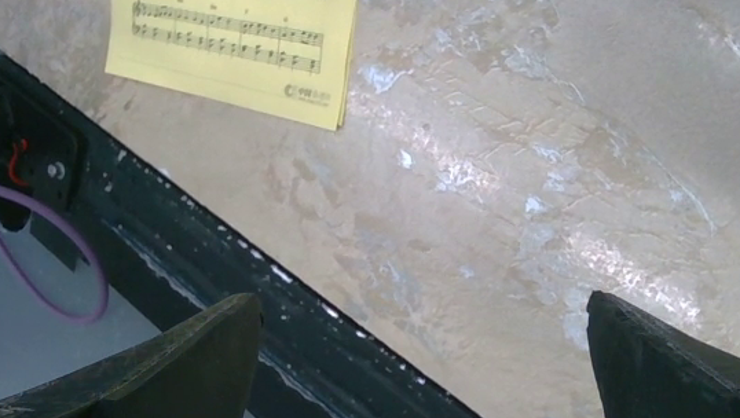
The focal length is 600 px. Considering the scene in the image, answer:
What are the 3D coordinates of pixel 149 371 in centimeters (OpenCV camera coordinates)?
(-3.4, 2.5, 9.5)

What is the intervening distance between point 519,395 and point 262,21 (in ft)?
0.879

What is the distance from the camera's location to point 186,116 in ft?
1.398

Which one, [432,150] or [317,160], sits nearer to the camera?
[432,150]

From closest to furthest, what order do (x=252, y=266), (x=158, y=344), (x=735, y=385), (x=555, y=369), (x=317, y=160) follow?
(x=735, y=385) → (x=158, y=344) → (x=555, y=369) → (x=317, y=160) → (x=252, y=266)

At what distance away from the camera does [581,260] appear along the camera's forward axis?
28.7 centimetres

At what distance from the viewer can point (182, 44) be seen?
1.366 ft

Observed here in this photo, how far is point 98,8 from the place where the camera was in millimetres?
459

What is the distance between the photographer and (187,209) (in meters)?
0.437

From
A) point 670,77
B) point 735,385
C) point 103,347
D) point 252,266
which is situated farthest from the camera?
point 103,347

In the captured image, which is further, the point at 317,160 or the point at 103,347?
the point at 103,347

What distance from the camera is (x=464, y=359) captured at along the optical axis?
0.334 m

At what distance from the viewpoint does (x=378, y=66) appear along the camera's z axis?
0.335m

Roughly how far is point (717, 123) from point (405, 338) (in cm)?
20.4

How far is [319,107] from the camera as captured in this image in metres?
0.361

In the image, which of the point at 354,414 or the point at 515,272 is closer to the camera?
the point at 515,272

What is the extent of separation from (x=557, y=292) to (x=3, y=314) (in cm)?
54.5

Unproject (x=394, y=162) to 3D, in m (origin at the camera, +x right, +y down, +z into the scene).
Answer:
(0.014, -0.026, 0.339)

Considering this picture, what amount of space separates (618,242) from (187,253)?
11.90 inches

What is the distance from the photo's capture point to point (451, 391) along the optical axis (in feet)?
1.120

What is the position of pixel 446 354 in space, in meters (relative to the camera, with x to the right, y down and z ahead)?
(0.044, 0.084, 0.340)

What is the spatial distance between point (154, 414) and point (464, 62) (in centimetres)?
25.0

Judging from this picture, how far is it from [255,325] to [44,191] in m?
0.434
